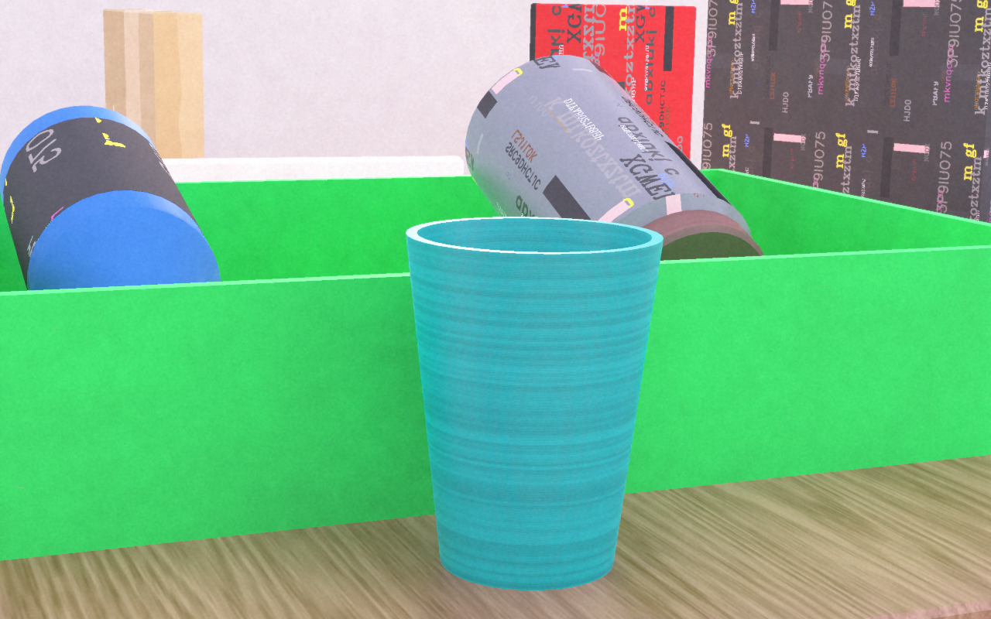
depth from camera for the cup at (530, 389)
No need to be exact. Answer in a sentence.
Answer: I'd say 41 cm.
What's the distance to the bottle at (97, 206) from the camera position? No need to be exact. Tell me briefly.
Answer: 54 cm, roughly.
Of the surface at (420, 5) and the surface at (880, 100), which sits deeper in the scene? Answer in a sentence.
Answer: My answer is the surface at (420, 5).
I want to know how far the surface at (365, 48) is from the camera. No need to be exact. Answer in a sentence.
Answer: It's roughly 411 cm from the lens.
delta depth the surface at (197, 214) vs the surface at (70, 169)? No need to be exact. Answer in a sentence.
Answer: That's about 13 cm.
